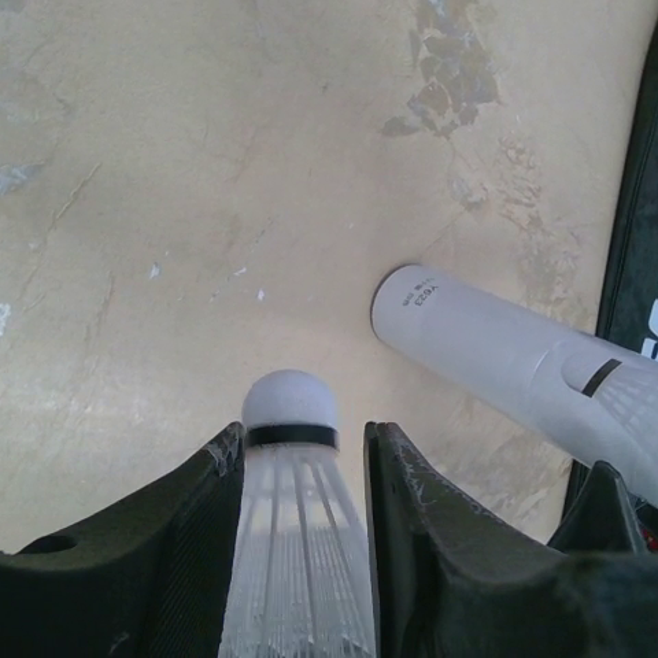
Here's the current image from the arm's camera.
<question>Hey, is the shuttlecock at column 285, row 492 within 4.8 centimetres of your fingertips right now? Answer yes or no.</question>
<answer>yes</answer>
